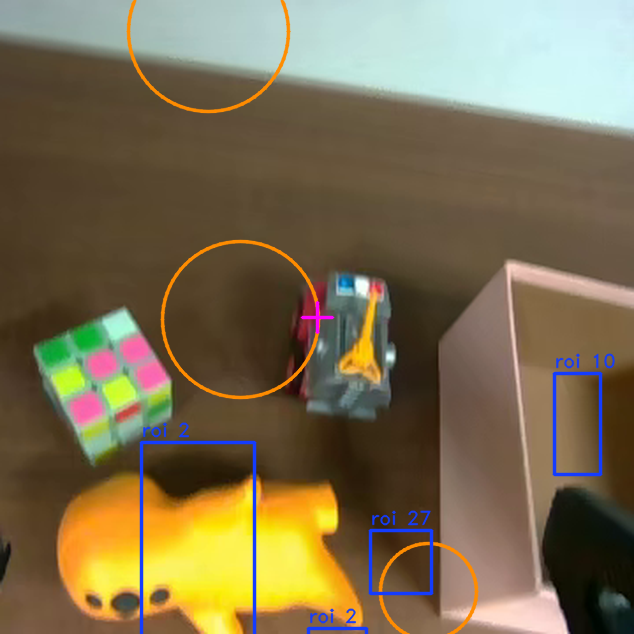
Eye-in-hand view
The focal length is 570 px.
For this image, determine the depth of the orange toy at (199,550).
The camera is 26.7 centimetres from the orange toy at (199,550).
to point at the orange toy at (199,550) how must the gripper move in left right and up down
Slide 3.7 centimetres left and 14.2 centimetres down.
